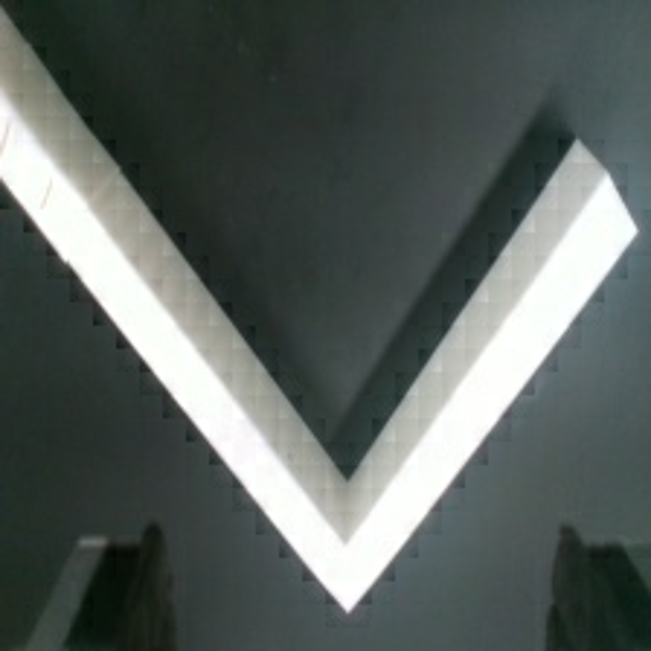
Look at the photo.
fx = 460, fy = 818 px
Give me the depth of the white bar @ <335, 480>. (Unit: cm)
24.4 cm.
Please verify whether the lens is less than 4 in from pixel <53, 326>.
No
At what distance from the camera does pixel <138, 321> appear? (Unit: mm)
That's 211 mm.
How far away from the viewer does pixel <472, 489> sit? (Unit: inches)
It's about 10.1 in away.
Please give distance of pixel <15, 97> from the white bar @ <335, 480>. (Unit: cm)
It's about 17.6 cm.
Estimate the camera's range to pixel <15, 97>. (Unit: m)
0.192 m or so.
